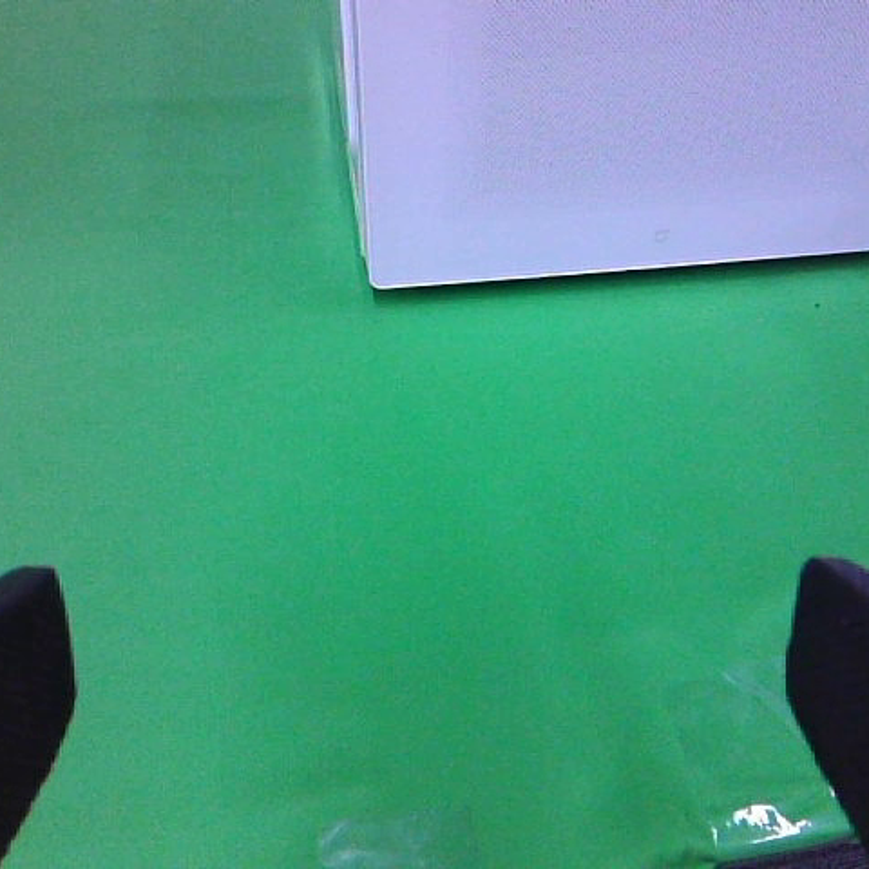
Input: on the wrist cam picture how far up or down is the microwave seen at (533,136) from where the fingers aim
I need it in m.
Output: up 0.032 m
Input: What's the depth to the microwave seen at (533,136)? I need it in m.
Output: 0.473 m
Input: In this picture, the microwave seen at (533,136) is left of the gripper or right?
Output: right
